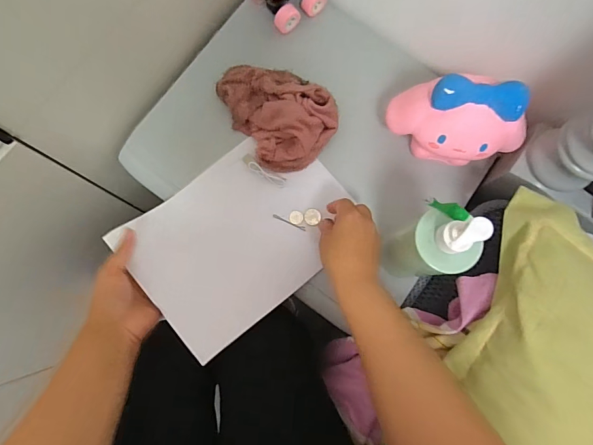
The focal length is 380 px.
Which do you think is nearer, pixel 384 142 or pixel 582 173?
pixel 582 173

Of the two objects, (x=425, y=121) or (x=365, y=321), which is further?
(x=425, y=121)

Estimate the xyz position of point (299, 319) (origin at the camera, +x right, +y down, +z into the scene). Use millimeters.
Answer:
(4, 137, 534)

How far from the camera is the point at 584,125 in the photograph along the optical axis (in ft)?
1.314

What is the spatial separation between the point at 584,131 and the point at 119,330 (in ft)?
1.754

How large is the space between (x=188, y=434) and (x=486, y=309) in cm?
37.7

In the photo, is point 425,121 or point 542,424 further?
point 425,121

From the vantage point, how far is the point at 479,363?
396 mm

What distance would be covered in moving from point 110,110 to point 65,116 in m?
0.066

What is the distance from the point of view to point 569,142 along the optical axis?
41.9cm

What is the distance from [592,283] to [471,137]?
19.7 cm

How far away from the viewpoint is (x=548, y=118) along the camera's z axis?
0.490 m

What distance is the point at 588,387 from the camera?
1.092 feet

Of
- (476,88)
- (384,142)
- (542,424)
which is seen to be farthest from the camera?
(384,142)

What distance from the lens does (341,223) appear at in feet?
1.388

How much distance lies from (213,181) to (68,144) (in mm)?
185

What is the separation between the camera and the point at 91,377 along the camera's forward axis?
1.196ft

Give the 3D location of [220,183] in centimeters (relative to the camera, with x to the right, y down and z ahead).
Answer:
(-10.8, -5.5, 52.6)

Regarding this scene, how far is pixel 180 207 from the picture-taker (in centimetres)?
51.4

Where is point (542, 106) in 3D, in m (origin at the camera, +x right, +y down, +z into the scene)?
(0.320, -0.150, 0.497)

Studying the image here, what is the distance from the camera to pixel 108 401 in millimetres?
360

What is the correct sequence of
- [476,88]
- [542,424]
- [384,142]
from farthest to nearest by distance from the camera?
1. [384,142]
2. [476,88]
3. [542,424]

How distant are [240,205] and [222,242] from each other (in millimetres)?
58
